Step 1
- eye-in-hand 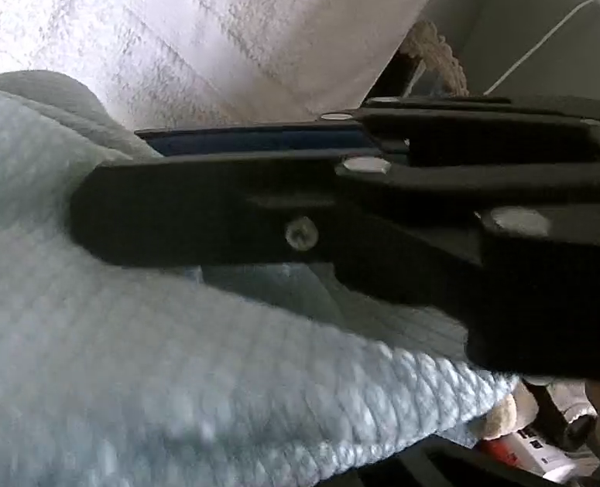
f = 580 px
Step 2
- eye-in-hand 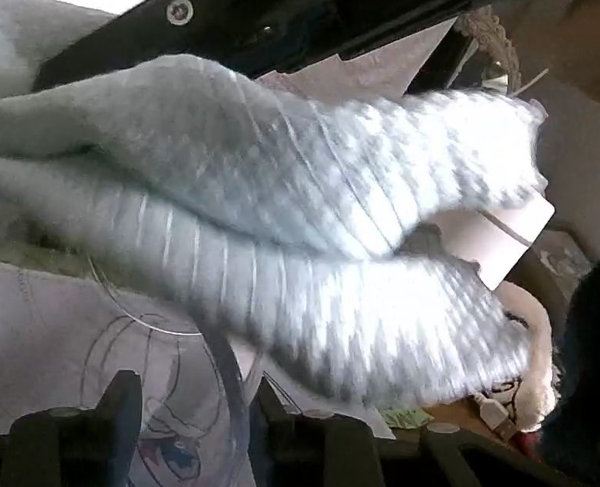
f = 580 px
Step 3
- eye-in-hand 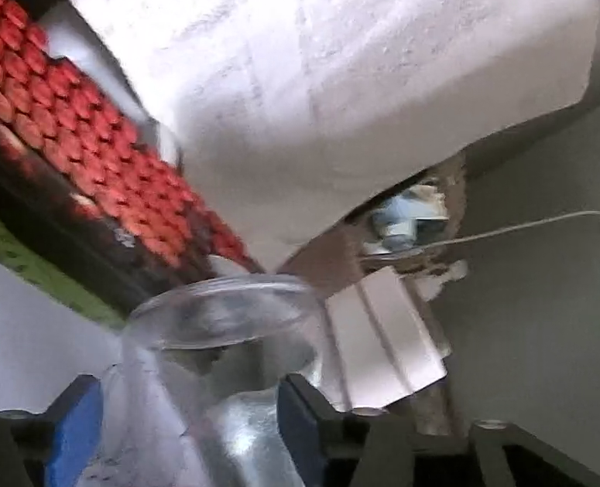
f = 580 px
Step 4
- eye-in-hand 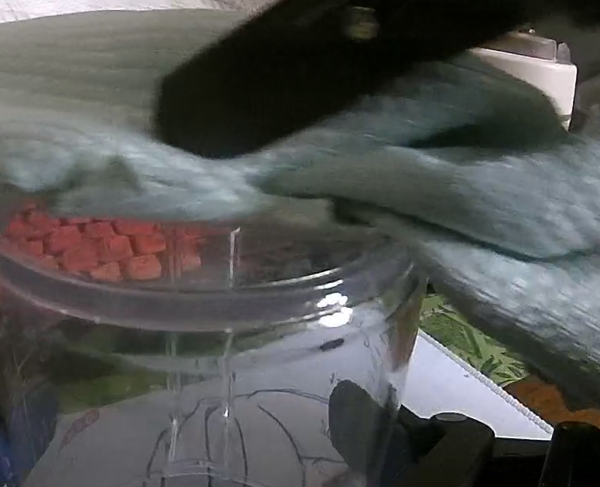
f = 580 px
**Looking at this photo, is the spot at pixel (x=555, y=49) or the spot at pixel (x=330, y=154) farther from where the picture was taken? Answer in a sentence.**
In terms of distance to the camera, between the spot at pixel (x=555, y=49) and the spot at pixel (x=330, y=154) the larger belongs to the spot at pixel (x=555, y=49).

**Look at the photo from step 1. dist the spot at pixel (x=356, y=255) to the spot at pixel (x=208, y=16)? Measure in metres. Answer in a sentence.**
The vector from the spot at pixel (x=356, y=255) to the spot at pixel (x=208, y=16) has a length of 0.343 metres.

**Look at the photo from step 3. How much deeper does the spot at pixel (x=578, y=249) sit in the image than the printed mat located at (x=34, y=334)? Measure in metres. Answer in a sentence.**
Depth-wise, the spot at pixel (x=578, y=249) exceeds the printed mat located at (x=34, y=334) by 0.407 metres.

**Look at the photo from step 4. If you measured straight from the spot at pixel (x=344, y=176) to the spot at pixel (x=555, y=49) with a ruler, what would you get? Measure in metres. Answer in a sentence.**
As the crow flies, the spot at pixel (x=344, y=176) to the spot at pixel (x=555, y=49) is 0.250 metres.

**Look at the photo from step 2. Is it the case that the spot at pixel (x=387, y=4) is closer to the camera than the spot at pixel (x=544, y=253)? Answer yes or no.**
yes

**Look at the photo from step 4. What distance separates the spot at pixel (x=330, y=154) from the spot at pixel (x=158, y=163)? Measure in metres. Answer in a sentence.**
Going straight from the spot at pixel (x=330, y=154) to the spot at pixel (x=158, y=163) covers 0.025 metres.

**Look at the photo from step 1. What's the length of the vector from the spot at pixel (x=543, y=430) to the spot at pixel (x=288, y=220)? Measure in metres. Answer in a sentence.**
The spot at pixel (x=288, y=220) lies at a distance from the spot at pixel (x=543, y=430) of about 0.364 metres.

